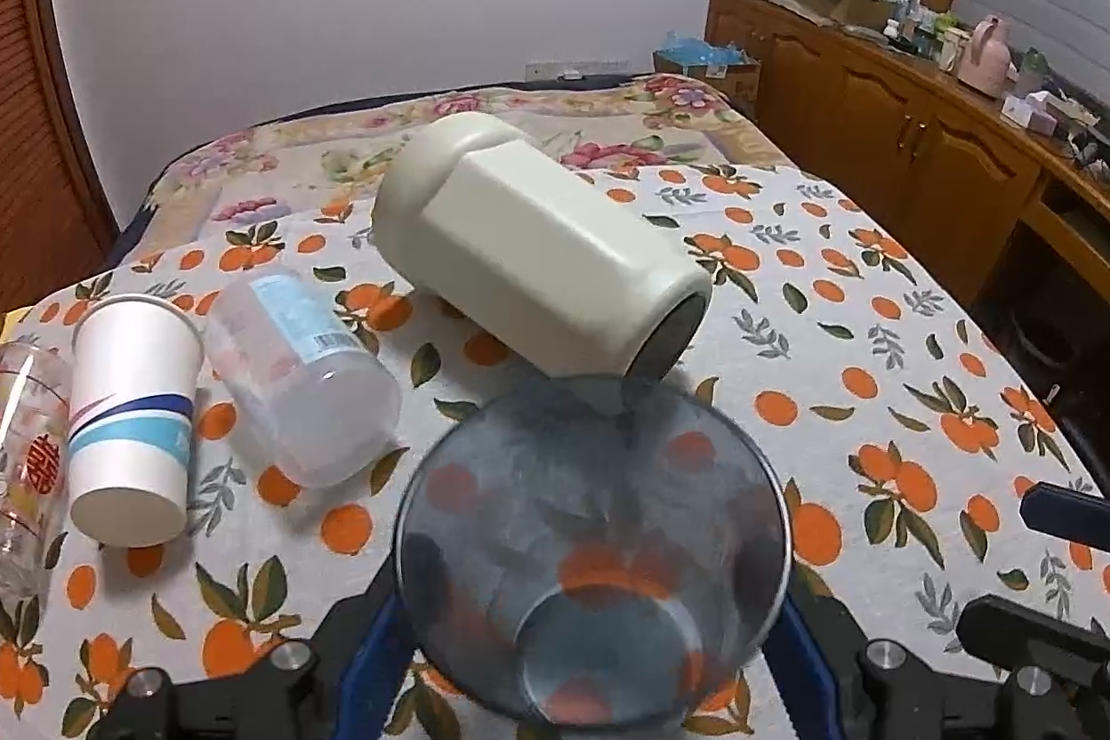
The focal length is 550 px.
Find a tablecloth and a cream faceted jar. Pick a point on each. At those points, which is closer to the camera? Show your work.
Tablecloth: at (866, 363), depth ≈ 27.0 cm
Cream faceted jar: at (536, 256), depth ≈ 19.3 cm
Comparison: 19.3 < 27.0
Closer: cream faceted jar
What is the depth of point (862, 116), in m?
1.321
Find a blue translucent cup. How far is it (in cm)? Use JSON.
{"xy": [592, 550], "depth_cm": 13.5}
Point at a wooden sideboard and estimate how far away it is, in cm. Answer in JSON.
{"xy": [910, 132], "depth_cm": 118.0}
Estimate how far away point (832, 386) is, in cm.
25.5
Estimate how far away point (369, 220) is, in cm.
31.6
